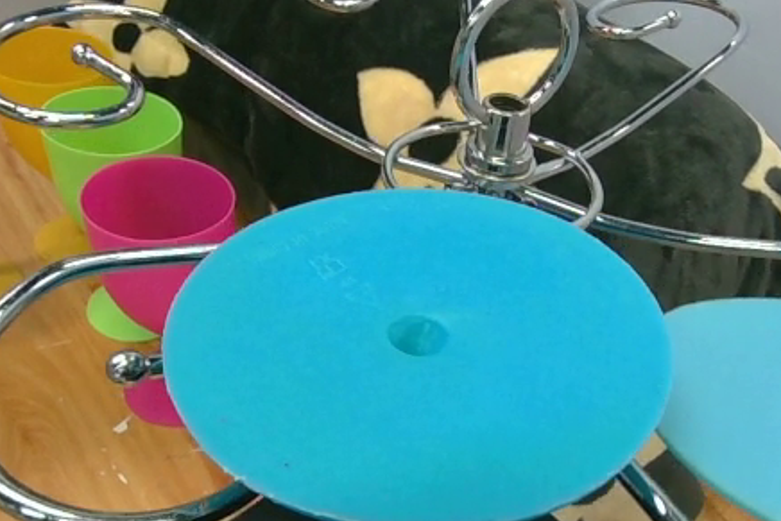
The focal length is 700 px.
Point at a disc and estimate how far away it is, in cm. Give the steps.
Pixel: (403, 362)
Edge pixels: (163, 361), (669, 361)
Span in the image = 669 - 163 = 506 px
Actual span ≈ 7.0 cm
Depth = focal length × actual span / span in the image = 700 × 7.0 / 506 = 9.7 cm
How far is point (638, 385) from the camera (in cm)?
9.7
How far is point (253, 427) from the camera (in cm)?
8.9
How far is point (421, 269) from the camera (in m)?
0.11
